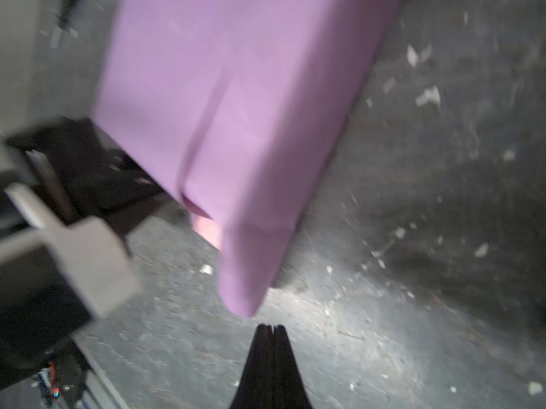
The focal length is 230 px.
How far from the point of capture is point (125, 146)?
0.129 m

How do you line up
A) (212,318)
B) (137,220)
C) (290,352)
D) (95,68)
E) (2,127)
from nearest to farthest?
(290,352) < (137,220) < (212,318) < (95,68) < (2,127)

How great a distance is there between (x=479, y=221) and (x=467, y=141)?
3.9cm

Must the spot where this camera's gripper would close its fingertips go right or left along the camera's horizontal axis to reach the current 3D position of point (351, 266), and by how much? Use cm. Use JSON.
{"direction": "right", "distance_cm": 5.2}

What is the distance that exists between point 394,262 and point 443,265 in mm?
24

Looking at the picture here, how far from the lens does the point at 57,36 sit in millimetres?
348

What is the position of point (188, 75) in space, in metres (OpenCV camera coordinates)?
(-0.040, -0.056, 0.107)

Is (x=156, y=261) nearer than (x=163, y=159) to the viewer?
No

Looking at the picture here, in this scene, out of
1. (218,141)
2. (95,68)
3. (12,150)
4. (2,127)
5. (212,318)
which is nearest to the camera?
(218,141)

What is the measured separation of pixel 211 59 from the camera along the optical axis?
0.101 metres

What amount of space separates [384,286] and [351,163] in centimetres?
7.3

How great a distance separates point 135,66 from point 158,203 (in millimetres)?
86

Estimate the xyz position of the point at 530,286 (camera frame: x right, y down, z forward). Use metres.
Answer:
(0.122, 0.036, 0.110)

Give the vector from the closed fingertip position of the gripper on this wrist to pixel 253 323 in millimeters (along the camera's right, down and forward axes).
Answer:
(-14, 38, 88)

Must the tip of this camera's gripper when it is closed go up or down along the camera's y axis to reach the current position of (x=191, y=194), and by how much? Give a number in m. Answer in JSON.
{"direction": "up", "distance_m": 0.055}

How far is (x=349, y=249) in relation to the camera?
0.486ft

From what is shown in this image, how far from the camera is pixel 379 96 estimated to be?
0.461ft

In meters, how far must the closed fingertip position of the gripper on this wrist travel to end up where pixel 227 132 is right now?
0.082

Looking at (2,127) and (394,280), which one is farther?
(2,127)

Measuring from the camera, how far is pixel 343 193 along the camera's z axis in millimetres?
150

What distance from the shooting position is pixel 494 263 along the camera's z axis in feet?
0.380

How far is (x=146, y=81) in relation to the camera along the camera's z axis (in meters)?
0.120

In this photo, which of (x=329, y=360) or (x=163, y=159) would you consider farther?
(x=329, y=360)

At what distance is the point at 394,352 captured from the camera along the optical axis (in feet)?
0.447

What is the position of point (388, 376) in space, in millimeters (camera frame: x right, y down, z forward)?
(69, 96, 137)

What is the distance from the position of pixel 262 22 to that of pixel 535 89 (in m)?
0.130

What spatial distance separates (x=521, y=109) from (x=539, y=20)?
1.50 inches
